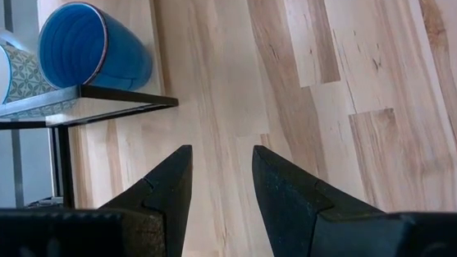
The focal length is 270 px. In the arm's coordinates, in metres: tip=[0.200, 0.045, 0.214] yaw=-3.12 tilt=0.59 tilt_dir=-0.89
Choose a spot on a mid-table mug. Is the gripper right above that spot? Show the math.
Mid-table mug: pixel (2, 79)
Spot straight below the gripper: (282, 146)
Gap right in the picture ≈ -0.270 m
Gap up in the picture ≈ 0.072 m
Picture right, in the arm's axes = (cos(yaw), sin(yaw)) = (cos(-3.12), sin(-3.12)) = (-1.000, -0.022)
Picture up, in the arm's axes = (-sin(yaw), cos(yaw)) = (0.022, -1.000)
Move = gap right * picture right + gap up * picture up = -0.270 * (-1.000, -0.022) + 0.072 * (0.022, -1.000) = (0.272, -0.066) m
Target = tip + move = (0.200, 0.045) + (0.272, -0.066) = (0.472, -0.021) m
Length of the move = sqrt(0.272^2 + (-0.066)^2) = 0.280 m
Lined up (within 0.02 m)? 0.280 >= 0.02, so no
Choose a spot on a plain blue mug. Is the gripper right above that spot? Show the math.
Plain blue mug: pixel (93, 54)
Spot straight below the gripper: (282, 146)
Gap right in the picture ≈ -0.199 m
Gap up in the picture ≈ 0.106 m
Picture right, in the arm's axes = (cos(yaw), sin(yaw)) = (cos(-3.12), sin(-3.12)) = (-1.000, -0.022)
Picture up, in the arm's axes = (-sin(yaw), cos(yaw)) = (0.022, -1.000)
Move = gap right * picture right + gap up * picture up = -0.199 * (-1.000, -0.022) + 0.106 * (0.022, -1.000) = (0.201, -0.102) m
Target = tip + move = (0.200, 0.045) + (0.201, -0.102) = (0.401, -0.057) m
Length of the move = sqrt(0.201^2 + (-0.102)^2) = 0.225 m
Lined up (within 0.02 m)? 0.225 >= 0.02, so no
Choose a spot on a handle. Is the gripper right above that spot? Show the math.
Handle: pixel (0, 35)
Spot straight below the gripper: (282, 146)
Gap right in the picture ≈ -0.304 m
Gap up in the picture ≈ 0.131 m
Picture right, in the arm's axes = (cos(yaw), sin(yaw)) = (cos(-3.12), sin(-3.12)) = (-1.000, -0.022)
Picture up, in the arm's axes = (-sin(yaw), cos(yaw)) = (0.022, -1.000)
Move = gap right * picture right + gap up * picture up = -0.304 * (-1.000, -0.022) + 0.131 * (0.022, -1.000) = (0.307, -0.124) m
Target = tip + move = (0.200, 0.045) + (0.307, -0.124) = (0.507, -0.079) m
Length of the move = sqrt(0.307^2 + (-0.124)^2) = 0.331 m
Lined up (within 0.02 m)? 0.331 >= 0.02, so no
